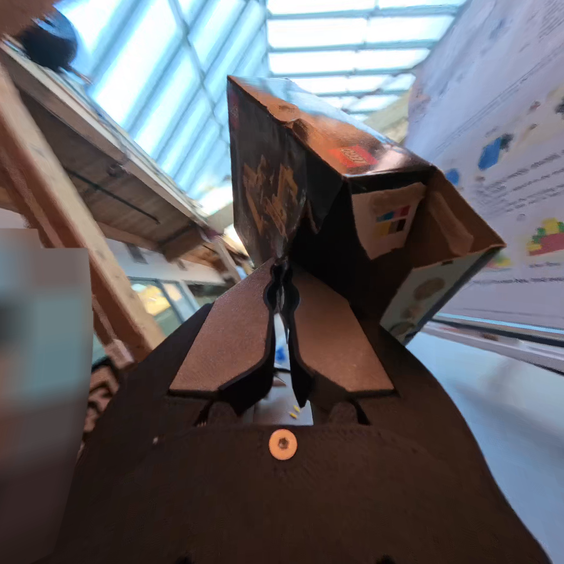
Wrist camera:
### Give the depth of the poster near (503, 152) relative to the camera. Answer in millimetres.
Depth: 237 millimetres.

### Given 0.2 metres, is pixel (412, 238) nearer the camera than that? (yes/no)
yes

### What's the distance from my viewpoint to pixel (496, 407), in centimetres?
Approximately 25.9 centimetres.

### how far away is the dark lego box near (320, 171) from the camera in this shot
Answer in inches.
3.4 inches.

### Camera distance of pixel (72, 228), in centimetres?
I'd estimate 104.1 centimetres.

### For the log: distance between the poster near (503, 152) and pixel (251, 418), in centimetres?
62.0 centimetres or so.

